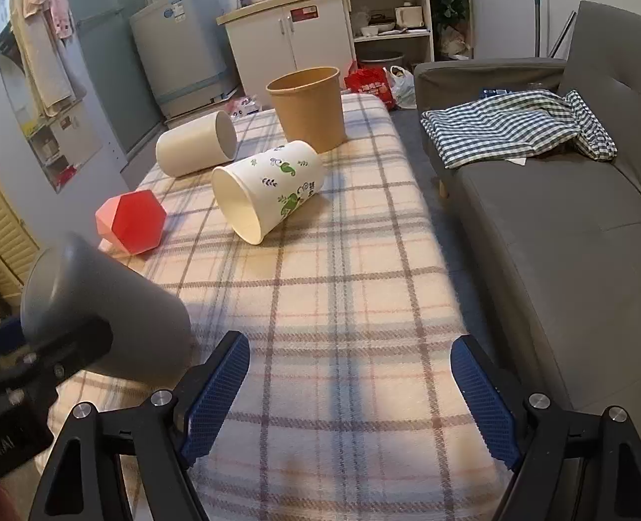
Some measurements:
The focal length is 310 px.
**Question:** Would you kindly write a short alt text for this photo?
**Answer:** A robot gripper faces a plaid-covered table holding several cups and a red faceted object, with a sofa alongside.

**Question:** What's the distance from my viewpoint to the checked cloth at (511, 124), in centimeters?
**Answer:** 61.3

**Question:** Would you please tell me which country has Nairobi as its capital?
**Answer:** Kenya

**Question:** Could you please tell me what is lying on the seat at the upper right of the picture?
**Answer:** It is a dark and white checked cloth.

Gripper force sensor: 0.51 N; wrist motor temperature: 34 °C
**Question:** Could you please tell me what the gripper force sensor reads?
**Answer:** 0.51 N

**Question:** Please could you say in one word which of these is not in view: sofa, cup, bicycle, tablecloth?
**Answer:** Bicycle

